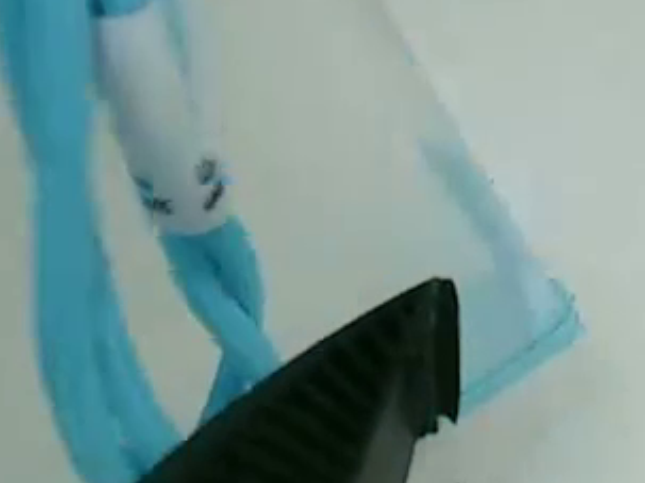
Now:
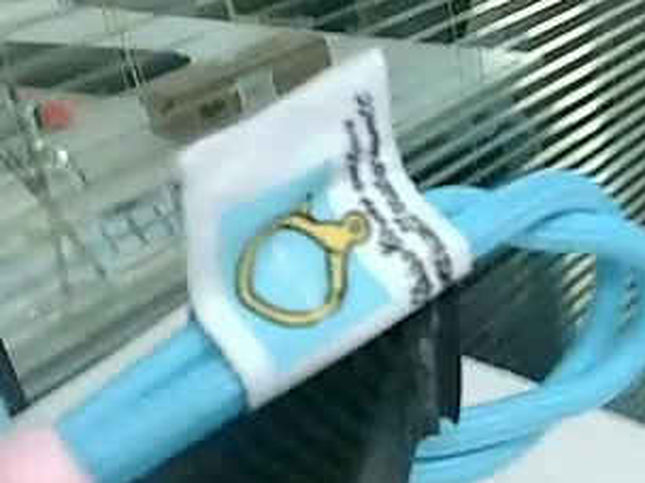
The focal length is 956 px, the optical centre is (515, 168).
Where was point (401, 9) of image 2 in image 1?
out of view
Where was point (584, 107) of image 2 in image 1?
out of view
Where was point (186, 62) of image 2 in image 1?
out of view
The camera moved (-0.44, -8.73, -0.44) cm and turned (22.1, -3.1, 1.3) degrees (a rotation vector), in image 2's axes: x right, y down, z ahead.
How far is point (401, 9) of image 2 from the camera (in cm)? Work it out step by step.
Match in image 1: out of view, so can't triangulate
Depth by eye: about 84.0 cm
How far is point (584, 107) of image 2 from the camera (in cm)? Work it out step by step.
Match in image 1: out of view, so can't triangulate
Depth by eye: about 103.6 cm
